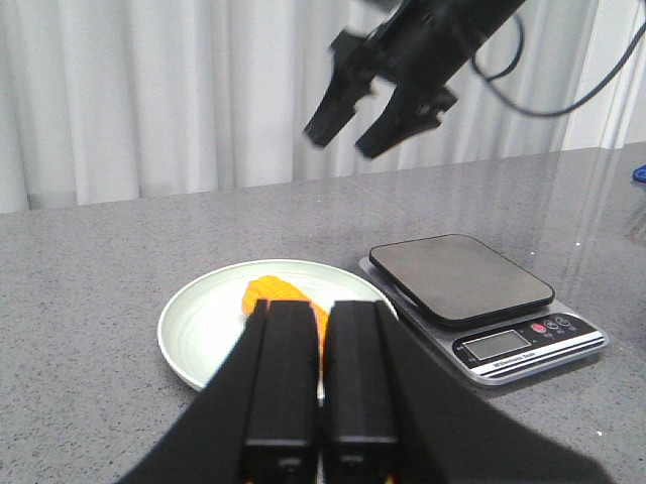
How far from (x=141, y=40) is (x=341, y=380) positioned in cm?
67.5

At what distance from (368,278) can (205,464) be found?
1.568 ft

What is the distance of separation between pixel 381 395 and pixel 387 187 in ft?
2.419

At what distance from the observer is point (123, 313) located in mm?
458

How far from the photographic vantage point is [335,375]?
90mm

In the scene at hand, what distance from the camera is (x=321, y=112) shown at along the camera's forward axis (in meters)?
0.396

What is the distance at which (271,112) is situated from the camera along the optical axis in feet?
2.517

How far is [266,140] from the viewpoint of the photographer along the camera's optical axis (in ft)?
2.575

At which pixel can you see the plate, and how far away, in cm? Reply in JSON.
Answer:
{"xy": [203, 334], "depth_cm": 42.6}

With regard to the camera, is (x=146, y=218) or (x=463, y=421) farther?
(x=146, y=218)

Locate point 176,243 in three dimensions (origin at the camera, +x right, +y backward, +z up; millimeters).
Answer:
(-177, -595, -29)

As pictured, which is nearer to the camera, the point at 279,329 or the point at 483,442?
the point at 483,442

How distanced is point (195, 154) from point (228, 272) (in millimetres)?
307

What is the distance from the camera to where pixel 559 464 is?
0.199 feet

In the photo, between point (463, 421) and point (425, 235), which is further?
point (425, 235)

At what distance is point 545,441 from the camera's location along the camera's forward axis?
6.5cm

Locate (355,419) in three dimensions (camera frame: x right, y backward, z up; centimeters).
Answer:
(0.5, -7.9, -3.2)

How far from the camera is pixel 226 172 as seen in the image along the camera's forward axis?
787 mm
